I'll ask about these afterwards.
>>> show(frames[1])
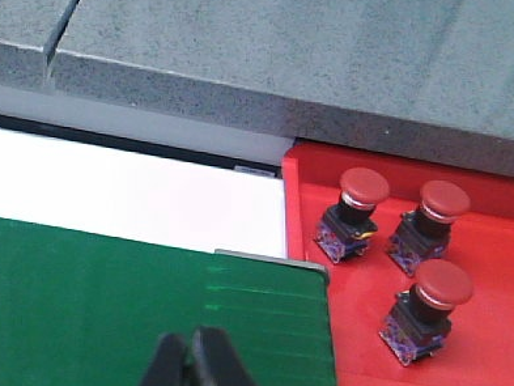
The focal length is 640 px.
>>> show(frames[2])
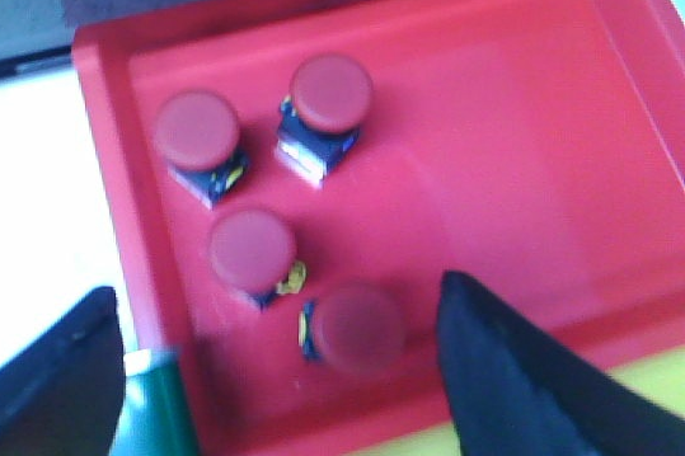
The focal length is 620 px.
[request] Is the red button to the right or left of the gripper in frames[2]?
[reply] left
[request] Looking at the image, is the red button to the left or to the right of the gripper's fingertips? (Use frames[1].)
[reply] right
